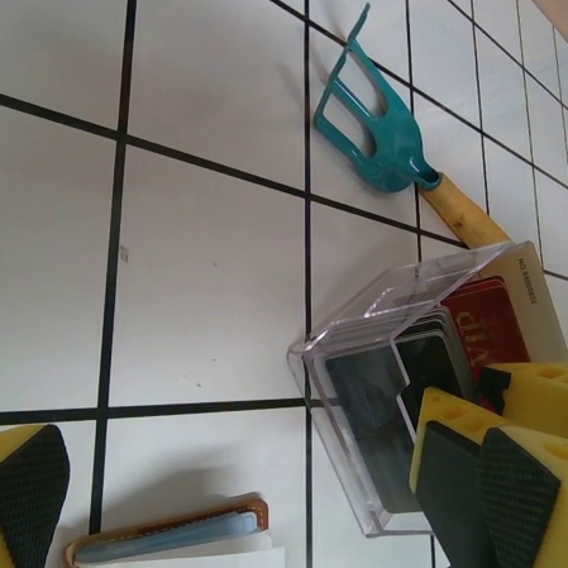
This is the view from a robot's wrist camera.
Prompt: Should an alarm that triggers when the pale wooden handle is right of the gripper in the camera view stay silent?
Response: no

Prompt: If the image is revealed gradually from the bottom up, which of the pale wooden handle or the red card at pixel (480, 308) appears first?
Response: the red card

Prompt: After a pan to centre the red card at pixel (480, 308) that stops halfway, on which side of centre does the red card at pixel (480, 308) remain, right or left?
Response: right

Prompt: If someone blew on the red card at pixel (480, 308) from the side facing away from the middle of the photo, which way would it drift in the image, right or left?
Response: left

